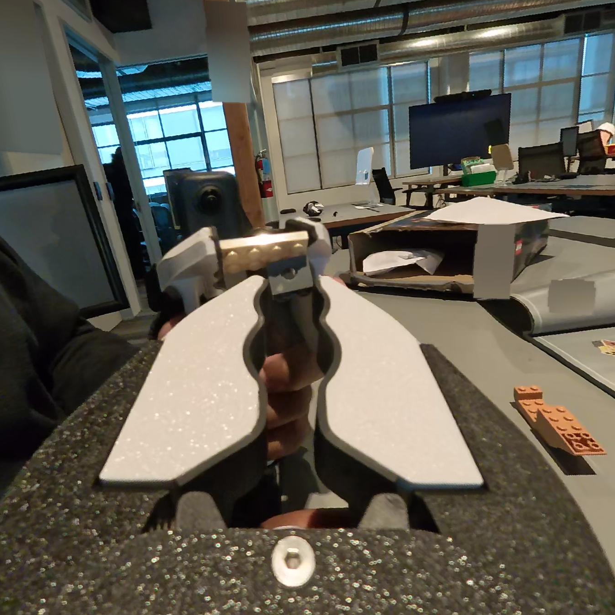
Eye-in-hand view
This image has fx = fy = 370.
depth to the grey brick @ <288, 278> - 137 mm
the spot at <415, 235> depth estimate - 655 mm
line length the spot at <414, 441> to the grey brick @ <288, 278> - 79 mm
